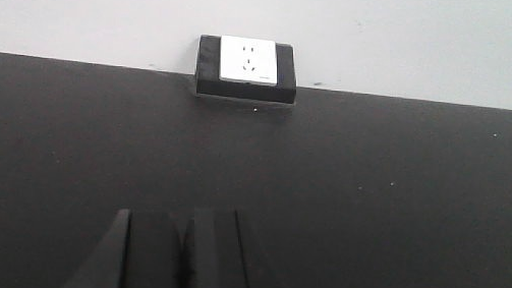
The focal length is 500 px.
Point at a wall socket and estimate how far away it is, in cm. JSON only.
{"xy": [247, 60], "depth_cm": 75.3}
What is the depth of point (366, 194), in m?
0.514
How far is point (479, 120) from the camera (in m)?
0.771
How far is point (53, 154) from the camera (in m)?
0.511
